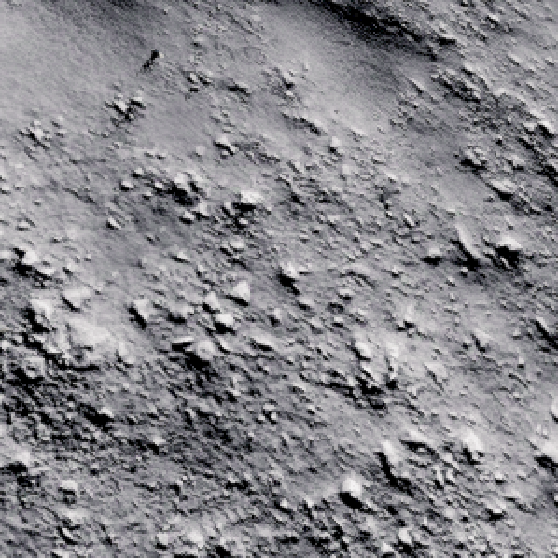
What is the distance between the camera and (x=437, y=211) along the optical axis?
111 inches

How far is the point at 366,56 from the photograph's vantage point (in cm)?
313

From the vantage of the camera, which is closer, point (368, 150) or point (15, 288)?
point (15, 288)

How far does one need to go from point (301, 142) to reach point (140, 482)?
1572 millimetres

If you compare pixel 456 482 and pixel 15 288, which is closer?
pixel 15 288

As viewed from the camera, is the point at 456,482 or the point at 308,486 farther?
the point at 456,482

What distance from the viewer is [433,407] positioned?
2307mm

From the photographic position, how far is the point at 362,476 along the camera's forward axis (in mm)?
2065

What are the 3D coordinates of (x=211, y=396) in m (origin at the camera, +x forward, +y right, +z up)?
(1.97, -0.22, -0.37)

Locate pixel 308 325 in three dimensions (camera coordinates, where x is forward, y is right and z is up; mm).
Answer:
(2246, 102, -162)

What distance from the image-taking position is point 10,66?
219 cm

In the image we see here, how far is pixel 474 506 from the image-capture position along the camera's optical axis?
2190 millimetres

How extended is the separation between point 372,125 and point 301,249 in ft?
2.91

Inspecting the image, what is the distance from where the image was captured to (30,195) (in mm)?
2002

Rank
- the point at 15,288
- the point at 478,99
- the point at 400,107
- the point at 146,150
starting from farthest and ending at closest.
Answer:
1. the point at 478,99
2. the point at 400,107
3. the point at 146,150
4. the point at 15,288

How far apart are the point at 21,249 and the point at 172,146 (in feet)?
2.46

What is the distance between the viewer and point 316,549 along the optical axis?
1894mm

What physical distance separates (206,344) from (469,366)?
1.09m

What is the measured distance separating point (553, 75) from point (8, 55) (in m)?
3.26

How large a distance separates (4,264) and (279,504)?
3.76ft

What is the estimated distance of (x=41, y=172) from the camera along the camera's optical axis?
2056mm

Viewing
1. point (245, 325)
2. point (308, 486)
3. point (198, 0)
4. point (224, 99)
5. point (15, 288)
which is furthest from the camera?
point (198, 0)

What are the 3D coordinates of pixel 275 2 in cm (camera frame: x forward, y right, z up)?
(303, -2, 146)
